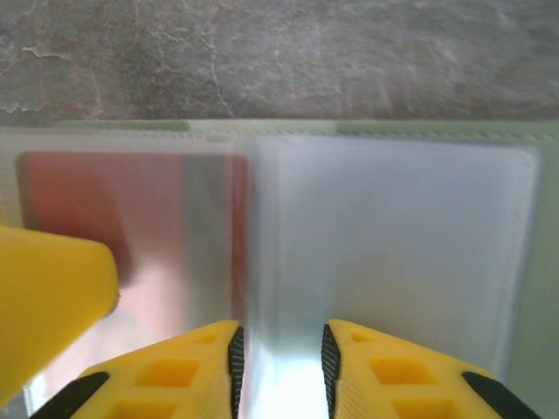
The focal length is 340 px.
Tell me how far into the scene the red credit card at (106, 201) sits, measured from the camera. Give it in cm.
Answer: 11.5cm.
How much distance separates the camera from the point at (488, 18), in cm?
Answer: 7.2cm.
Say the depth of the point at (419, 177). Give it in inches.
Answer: 3.2in.
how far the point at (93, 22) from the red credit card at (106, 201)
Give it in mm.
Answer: 58mm.
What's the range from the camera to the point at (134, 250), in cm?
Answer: 11.3cm.
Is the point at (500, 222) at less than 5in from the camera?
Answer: Yes.
